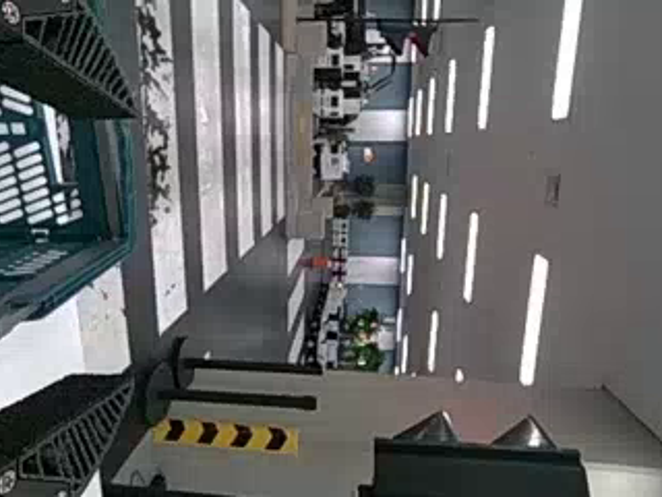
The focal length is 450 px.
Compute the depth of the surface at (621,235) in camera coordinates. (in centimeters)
287.1 centimeters
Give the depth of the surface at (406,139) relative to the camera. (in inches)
511.0 inches
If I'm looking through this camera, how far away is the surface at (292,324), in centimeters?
746.2 centimeters
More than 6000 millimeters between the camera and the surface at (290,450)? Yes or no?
no
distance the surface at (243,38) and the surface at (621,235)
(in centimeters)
327.5 centimeters
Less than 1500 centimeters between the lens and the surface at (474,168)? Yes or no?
yes
